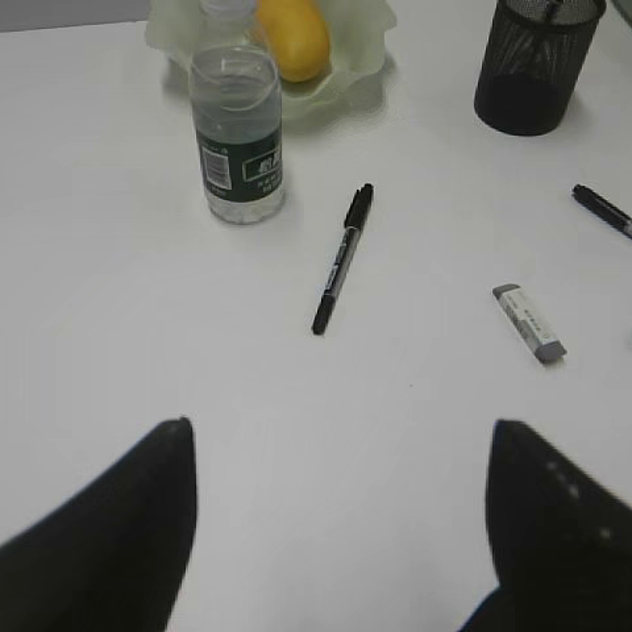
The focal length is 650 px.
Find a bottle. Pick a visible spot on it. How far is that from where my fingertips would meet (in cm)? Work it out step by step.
Where the fingertips would meet: at (337, 465), depth ≈ 12.0 cm
Bottle: at (236, 86), depth ≈ 39.2 cm
Ahead = object depth - fingertip depth = 39.2 - 12.0 = 27.2 cm
Right of the fingertips ≈ -5.6 cm
Down from the fingertips ≈ -15.7 cm
Distance = sqrt(ahead^2 + right^2 + down^2) = sqrt(27.2^2 + (-5.6)^2 + (-15.7)^2) = 31.9 cm
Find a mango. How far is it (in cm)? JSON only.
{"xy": [294, 25], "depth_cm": 56.5}
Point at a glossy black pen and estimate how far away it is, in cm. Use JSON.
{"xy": [356, 217], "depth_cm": 47.3}
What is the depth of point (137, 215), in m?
0.48
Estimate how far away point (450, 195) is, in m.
0.51
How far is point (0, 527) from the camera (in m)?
0.34
